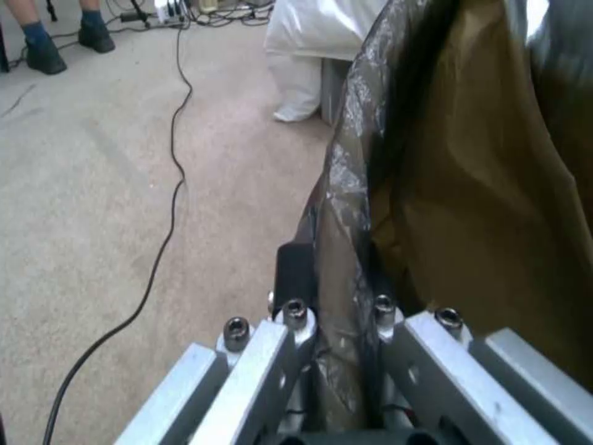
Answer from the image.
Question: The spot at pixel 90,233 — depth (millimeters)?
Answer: 761 millimeters

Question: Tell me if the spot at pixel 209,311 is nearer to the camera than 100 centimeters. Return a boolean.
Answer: true

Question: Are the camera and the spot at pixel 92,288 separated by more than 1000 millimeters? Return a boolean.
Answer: false

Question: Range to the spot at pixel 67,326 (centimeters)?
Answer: 61.0 centimeters

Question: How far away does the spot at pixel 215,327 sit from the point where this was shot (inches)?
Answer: 23.7 inches

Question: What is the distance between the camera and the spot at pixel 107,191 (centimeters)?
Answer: 86.1 centimeters

